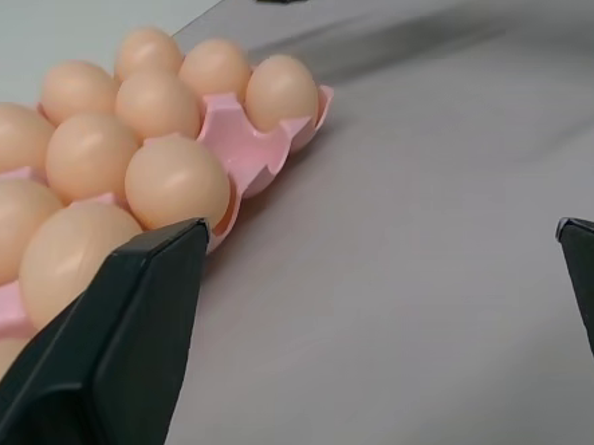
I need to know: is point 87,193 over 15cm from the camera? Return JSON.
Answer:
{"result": true}
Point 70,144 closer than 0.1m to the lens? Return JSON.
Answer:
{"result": false}
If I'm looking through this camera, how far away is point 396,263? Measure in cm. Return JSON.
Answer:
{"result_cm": 23.6}
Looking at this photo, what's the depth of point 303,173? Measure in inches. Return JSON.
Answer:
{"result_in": 11.3}
